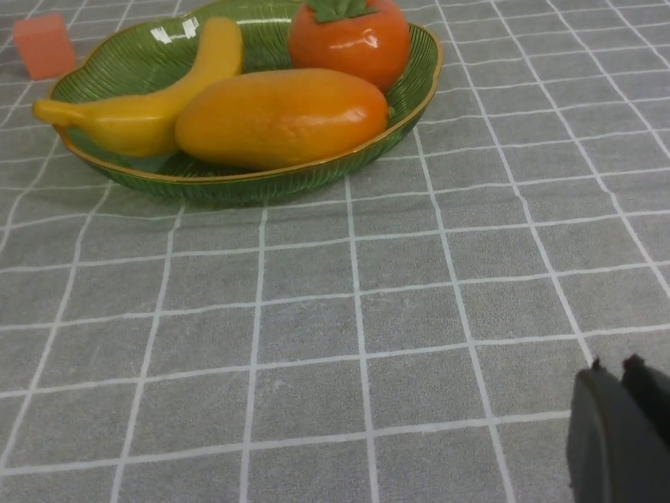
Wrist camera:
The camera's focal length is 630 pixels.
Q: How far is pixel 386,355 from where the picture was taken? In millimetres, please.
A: The camera is 276 millimetres from pixel 386,355.
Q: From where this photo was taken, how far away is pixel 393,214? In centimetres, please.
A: About 35.0 centimetres.
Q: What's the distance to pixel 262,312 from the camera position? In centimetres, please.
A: I'd estimate 30.3 centimetres.
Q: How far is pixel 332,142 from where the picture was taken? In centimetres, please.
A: 34.1 centimetres from the camera.
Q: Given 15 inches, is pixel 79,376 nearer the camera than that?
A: Yes.
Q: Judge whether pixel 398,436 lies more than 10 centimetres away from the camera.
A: Yes.
